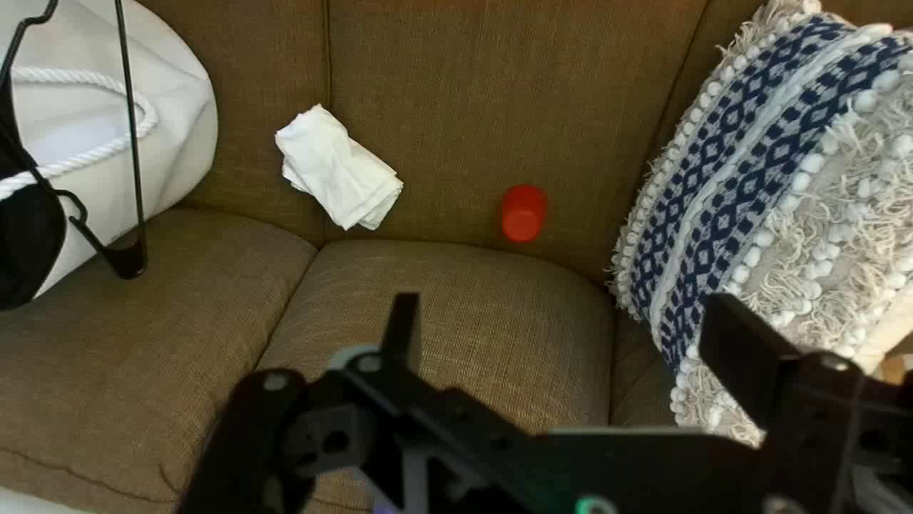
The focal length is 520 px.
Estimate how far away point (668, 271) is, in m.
0.651
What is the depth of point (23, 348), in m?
0.709
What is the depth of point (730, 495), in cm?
8.1
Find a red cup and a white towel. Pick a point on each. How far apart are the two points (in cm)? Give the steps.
Red cup: at (524, 204), depth ~ 79.3 cm
White towel: at (331, 168), depth ~ 84.0 cm
Offset in the image plane ~ 31.1 cm
Depth offset = 84.0 - 79.3 = 4.7 cm
Distance = sqrt(offset in the image plane**2 + depth offset**2) = sqrt(31.1**2 + 4.7**2) = 31.5 cm
